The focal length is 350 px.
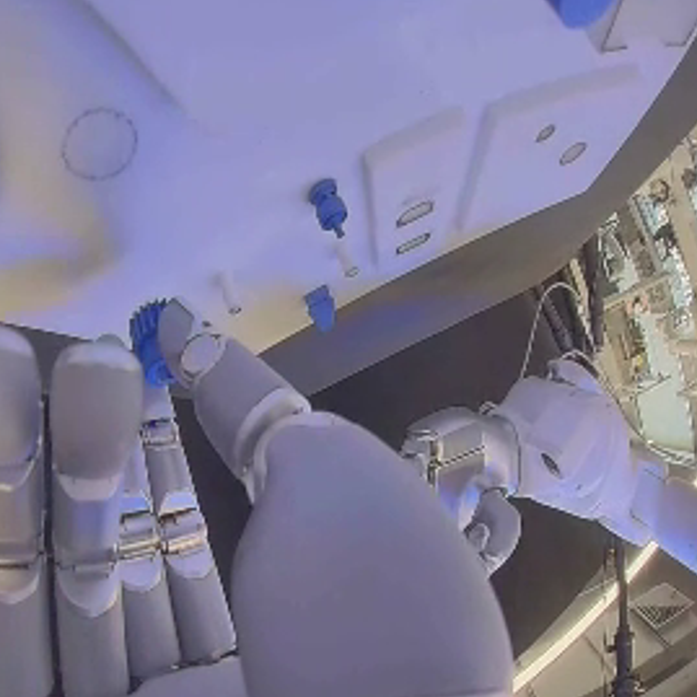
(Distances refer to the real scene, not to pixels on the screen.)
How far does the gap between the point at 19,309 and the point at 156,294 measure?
7.3 centimetres

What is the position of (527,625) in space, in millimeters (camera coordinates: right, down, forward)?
(768, 793, 1140)

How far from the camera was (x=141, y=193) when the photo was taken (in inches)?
4.36

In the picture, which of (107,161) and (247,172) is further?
(247,172)

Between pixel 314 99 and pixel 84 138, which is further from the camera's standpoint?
pixel 314 99

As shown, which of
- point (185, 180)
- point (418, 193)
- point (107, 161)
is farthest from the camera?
point (418, 193)

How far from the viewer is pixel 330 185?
166 millimetres

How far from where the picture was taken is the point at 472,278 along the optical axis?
44.9cm

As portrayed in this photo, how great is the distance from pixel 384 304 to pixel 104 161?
326mm

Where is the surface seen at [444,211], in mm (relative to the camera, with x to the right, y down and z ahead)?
(64, -72, 230)

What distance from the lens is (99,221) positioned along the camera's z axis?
108mm

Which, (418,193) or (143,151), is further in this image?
(418,193)

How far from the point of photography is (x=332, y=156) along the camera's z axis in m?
0.152

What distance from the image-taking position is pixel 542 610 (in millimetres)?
1174

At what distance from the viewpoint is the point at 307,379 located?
0.585 m

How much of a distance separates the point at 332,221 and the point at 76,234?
0.365 ft

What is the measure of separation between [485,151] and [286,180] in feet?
0.361

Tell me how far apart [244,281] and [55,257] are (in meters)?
0.115

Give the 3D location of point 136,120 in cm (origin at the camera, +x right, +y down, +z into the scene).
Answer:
(-5.8, -6.0, 8.7)

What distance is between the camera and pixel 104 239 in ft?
0.385

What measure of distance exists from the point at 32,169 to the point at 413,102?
142 millimetres

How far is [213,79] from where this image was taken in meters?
0.082

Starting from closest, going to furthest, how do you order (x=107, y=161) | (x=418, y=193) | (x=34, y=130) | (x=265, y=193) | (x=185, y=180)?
1. (x=34, y=130)
2. (x=107, y=161)
3. (x=185, y=180)
4. (x=265, y=193)
5. (x=418, y=193)
